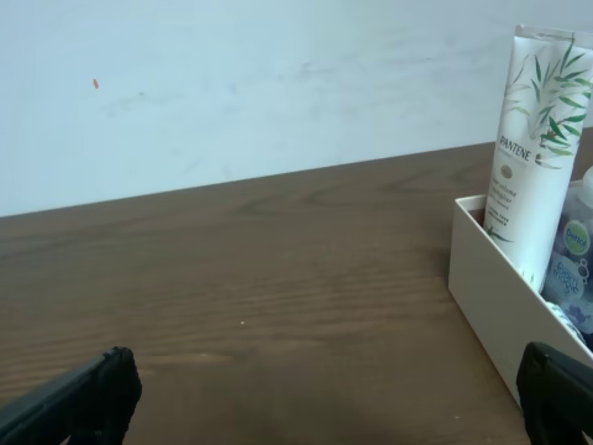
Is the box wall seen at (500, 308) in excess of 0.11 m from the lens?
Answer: Yep
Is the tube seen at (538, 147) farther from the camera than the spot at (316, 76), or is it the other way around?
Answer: The spot at (316, 76)
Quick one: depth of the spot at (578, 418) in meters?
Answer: About 0.063 m
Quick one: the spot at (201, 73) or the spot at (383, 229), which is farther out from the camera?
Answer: The spot at (201, 73)
